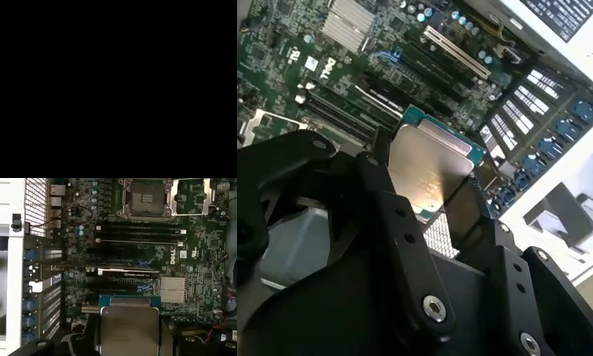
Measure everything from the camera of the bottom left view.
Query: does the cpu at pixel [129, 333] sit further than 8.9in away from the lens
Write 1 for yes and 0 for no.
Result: 0
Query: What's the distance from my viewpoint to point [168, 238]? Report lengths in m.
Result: 0.376m
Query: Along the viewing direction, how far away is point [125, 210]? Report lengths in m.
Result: 0.367m
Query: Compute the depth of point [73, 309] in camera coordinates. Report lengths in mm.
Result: 384mm
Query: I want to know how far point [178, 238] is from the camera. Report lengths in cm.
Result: 37.3cm
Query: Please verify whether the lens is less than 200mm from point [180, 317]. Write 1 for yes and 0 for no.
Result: 0
